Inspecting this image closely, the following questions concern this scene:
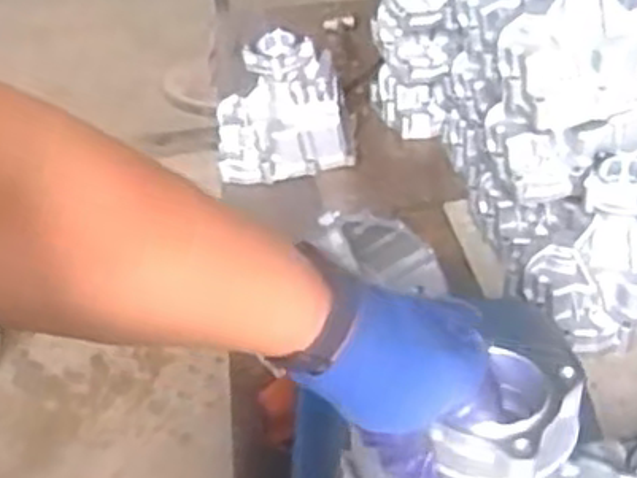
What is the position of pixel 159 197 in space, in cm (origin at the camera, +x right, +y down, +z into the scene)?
(-6.3, -1.6, 37.6)

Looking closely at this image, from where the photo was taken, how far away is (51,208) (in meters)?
0.34

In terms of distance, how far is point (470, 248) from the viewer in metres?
1.39

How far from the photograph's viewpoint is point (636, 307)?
1.17 metres

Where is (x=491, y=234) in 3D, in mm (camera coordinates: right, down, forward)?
(254, -6, 1359)

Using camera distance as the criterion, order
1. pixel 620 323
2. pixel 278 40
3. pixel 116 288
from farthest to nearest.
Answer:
pixel 278 40, pixel 620 323, pixel 116 288

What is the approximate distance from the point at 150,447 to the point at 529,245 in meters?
0.82

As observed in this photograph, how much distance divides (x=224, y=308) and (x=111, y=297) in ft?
0.18

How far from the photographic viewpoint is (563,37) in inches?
47.95

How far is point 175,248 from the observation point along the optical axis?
1.237 feet

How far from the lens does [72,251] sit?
348 mm

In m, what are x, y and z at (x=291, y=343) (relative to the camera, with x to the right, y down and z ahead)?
(-0.013, 0.050, 0.445)

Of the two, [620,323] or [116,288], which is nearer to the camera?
[116,288]

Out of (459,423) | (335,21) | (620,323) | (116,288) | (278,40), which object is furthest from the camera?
(335,21)

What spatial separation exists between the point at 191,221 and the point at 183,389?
1461mm

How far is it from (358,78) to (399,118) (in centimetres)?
19.0

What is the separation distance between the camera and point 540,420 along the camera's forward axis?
53.6 centimetres

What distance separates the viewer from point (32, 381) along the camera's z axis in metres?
1.88

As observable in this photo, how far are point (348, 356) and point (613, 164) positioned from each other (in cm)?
79.7

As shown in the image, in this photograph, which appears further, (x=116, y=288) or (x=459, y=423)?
(x=459, y=423)

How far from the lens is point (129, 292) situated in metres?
0.37

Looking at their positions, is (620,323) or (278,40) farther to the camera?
(278,40)

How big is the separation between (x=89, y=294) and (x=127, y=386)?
1512mm
